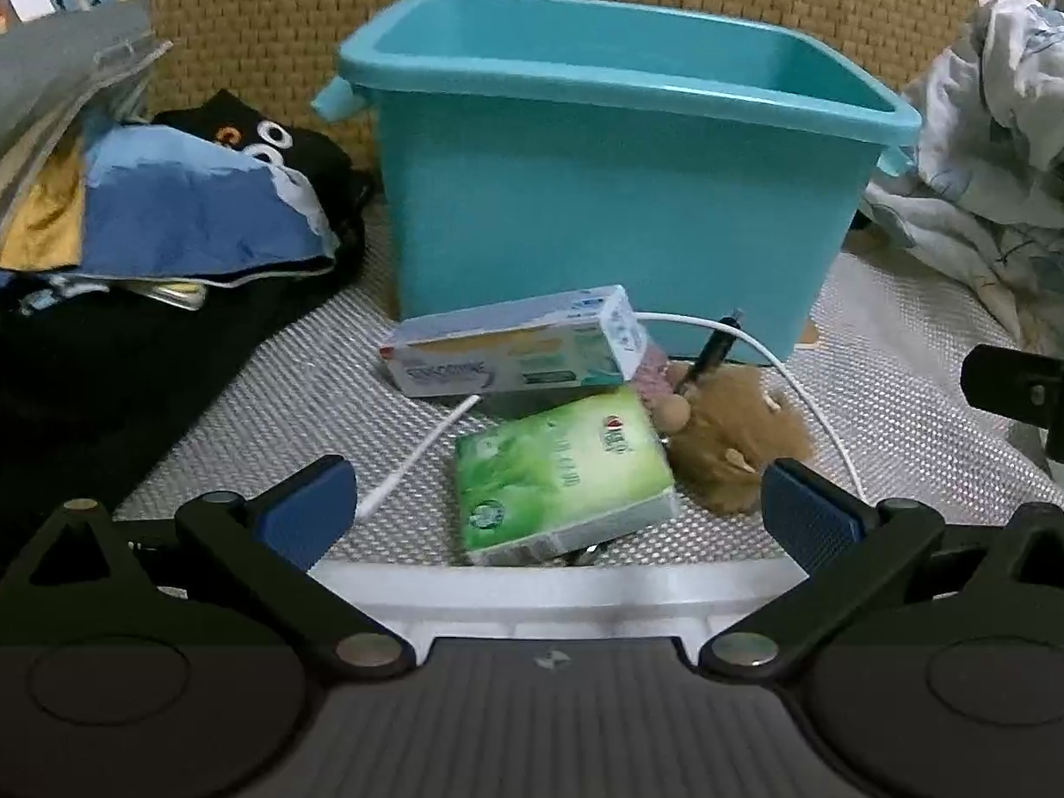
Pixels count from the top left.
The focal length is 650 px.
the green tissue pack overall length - 7.4 cm
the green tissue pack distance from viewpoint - 21.4 cm
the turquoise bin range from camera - 25.6 cm
